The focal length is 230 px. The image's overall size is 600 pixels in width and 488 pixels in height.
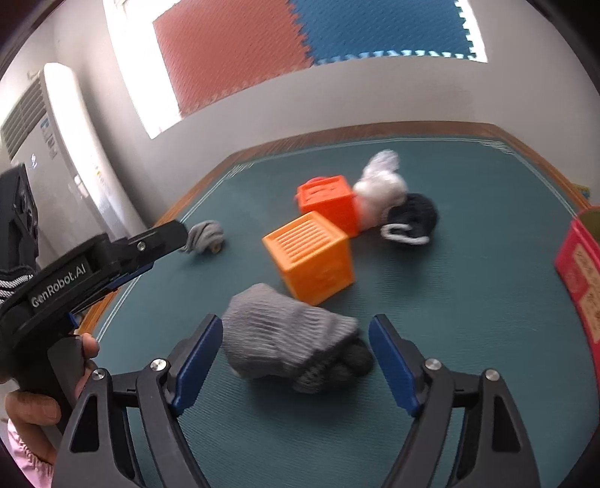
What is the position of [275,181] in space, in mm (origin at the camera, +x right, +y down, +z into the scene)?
(-34, -126, 375)

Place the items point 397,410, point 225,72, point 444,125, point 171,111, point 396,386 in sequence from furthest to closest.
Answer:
1. point 171,111
2. point 225,72
3. point 444,125
4. point 397,410
5. point 396,386

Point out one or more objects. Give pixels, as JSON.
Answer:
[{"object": "red container", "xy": [581, 270]}, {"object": "rolled grey sock", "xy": [285, 334]}]

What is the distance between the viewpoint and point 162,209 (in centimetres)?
112.8

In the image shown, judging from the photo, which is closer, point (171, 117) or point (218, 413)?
point (218, 413)

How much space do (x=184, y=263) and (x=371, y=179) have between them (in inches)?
9.58

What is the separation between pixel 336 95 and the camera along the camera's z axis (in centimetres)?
58.5

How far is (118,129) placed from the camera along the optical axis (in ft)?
2.700

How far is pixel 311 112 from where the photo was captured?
643 mm

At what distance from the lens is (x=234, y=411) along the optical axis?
125mm

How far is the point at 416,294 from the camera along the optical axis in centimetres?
14.8

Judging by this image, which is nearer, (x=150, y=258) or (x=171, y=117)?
(x=150, y=258)

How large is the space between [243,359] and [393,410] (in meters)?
0.092

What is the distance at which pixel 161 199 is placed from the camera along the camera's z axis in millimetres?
1078

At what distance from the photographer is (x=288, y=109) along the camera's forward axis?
65.4cm

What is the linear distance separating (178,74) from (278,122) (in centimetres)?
49.2

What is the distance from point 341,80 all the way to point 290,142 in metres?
0.277

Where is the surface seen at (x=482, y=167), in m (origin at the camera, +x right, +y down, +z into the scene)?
(0.275, -0.130, 0.236)
